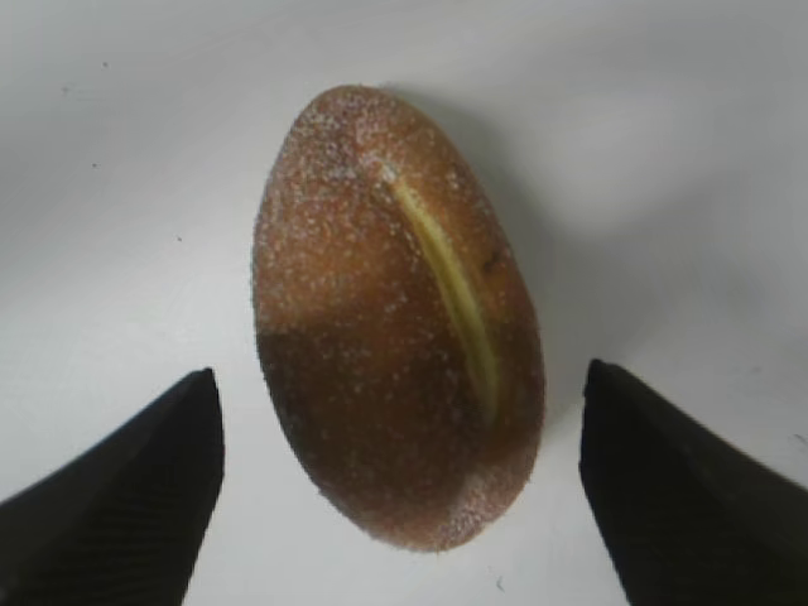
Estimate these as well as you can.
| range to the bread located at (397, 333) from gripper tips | 1.5 cm |
